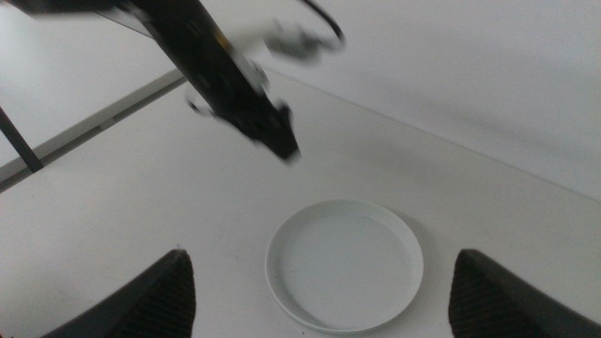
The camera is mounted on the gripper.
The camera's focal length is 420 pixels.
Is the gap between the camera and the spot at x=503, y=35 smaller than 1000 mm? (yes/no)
Yes
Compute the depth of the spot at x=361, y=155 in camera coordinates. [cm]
66.2 cm, roughly.
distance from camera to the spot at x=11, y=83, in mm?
Maybe 888 mm.
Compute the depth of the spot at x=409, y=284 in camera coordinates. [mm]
Looks like 503 mm.
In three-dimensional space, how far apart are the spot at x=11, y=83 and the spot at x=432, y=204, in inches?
Straight line: 34.3 in.
